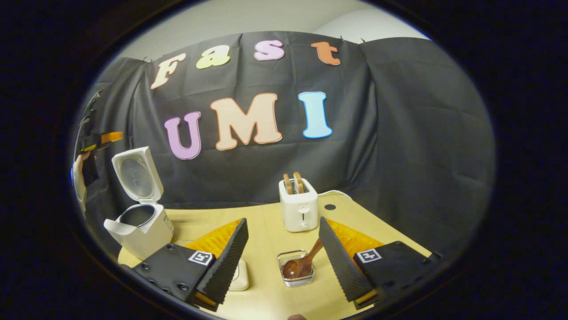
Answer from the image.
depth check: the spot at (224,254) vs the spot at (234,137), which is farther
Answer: The spot at (234,137)
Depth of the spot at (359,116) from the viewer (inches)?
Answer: Around 29.4 in
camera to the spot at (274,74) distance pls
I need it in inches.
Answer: Around 26.7 in
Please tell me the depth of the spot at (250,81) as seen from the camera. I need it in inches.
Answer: Around 25.9 in
